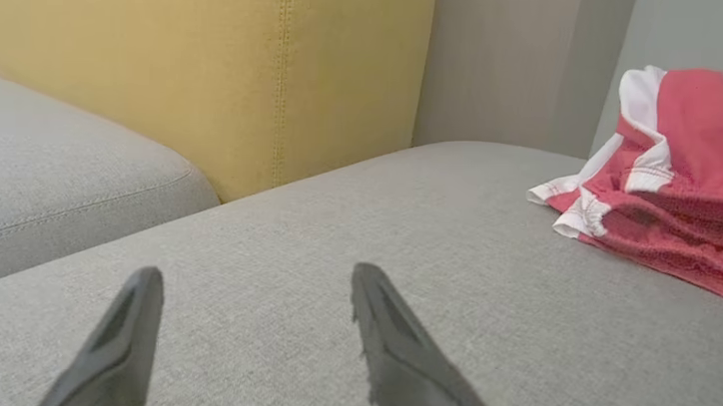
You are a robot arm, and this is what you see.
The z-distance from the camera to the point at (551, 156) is 58.2 centimeters.
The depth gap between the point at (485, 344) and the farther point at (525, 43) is 45.2 centimeters.
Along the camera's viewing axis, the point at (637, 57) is 79.5 centimeters out.
